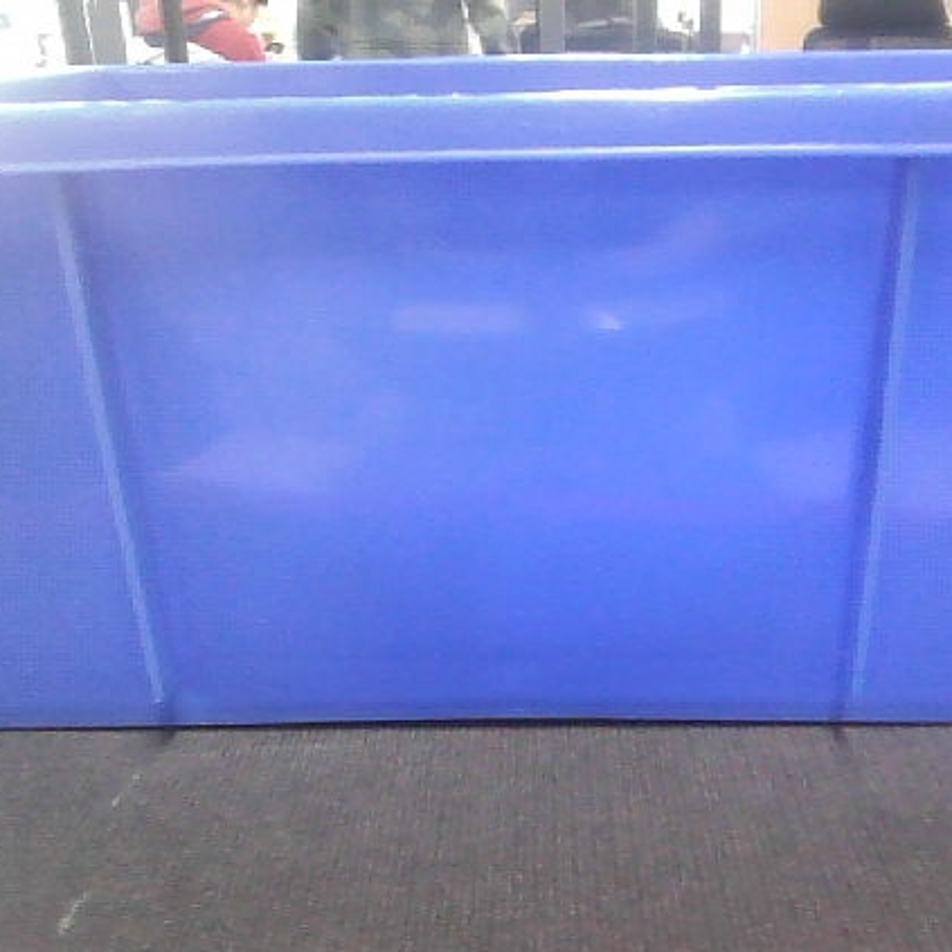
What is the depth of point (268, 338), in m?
0.272
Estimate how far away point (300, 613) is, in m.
0.304
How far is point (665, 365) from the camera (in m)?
0.271
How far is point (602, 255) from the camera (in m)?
0.261
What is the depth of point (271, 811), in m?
0.294
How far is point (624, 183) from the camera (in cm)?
25.6
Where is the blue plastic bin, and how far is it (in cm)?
(732, 388), 27.4 cm
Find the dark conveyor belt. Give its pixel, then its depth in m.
(205, 896), 0.263 m
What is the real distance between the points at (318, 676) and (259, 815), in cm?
4.2
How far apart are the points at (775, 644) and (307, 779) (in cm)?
13.4
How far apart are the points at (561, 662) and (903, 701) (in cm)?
9.8
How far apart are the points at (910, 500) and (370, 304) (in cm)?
14.7
